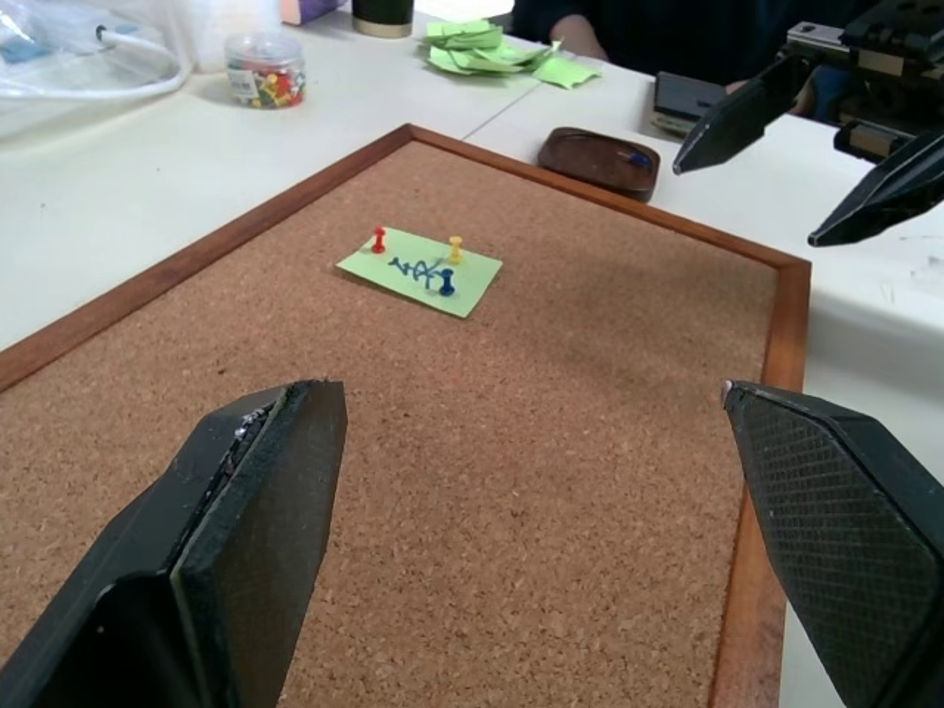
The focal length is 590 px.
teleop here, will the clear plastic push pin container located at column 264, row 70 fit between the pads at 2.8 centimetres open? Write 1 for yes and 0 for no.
0
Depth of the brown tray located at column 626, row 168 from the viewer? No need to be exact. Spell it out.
forty-three centimetres
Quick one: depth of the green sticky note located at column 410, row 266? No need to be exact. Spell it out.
thirty centimetres
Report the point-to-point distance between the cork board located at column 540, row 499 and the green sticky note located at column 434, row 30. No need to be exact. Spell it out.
fifty-eight centimetres
